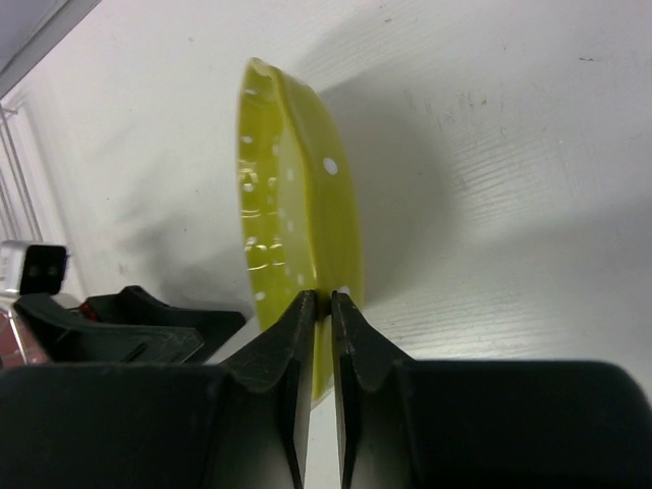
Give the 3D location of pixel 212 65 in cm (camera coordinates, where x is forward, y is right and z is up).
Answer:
(33.4, -9.2, 14.8)

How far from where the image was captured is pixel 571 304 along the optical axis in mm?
231

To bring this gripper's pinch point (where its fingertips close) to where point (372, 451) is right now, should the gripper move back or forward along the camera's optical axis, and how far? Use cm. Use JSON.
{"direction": "back", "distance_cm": 9.3}

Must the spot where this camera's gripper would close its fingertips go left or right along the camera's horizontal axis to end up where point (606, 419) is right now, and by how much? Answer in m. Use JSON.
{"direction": "right", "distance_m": 0.022}

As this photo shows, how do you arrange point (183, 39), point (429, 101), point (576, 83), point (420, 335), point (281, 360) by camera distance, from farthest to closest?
point (183, 39) > point (420, 335) > point (429, 101) > point (576, 83) > point (281, 360)

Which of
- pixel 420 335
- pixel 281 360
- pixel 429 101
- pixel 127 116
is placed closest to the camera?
pixel 281 360

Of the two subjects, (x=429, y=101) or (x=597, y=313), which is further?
(x=429, y=101)

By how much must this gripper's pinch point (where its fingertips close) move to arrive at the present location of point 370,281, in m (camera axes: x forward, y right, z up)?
(0.142, 0.035, -0.007)

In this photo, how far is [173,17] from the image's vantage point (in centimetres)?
34.7

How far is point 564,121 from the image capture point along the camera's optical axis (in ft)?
0.727

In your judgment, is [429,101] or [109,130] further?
[109,130]

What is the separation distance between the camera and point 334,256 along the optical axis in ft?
0.488

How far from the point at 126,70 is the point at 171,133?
0.281ft

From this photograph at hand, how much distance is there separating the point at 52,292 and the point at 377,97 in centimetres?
29.9

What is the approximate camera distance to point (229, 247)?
1.149 ft

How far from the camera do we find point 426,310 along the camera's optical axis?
27.4 centimetres

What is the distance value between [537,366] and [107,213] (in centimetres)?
46.6

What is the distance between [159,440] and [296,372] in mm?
61

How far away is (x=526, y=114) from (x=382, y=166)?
0.301 feet

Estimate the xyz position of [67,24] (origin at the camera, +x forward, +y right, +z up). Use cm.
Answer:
(41.9, -26.9, 23.0)

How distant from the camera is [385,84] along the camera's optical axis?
26.7 centimetres

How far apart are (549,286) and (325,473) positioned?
0.234 m

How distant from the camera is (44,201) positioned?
48.1 cm

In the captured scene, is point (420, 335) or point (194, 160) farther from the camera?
point (194, 160)

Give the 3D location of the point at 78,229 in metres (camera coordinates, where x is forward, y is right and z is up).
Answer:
(0.456, -0.279, 0.015)

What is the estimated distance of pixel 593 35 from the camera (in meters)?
0.211

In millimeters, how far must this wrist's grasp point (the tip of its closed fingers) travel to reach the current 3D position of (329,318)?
8
